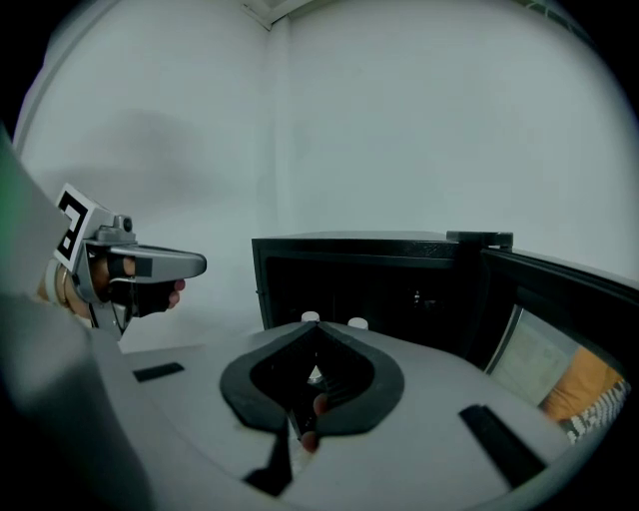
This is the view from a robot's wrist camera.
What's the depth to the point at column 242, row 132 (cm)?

54.8 centimetres

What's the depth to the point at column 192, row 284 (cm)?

43.5 centimetres

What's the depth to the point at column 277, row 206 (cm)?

61.9 centimetres

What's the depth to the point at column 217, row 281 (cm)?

52.6 centimetres

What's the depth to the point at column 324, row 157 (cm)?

55.0 centimetres

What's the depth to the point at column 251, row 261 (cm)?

66.8 centimetres

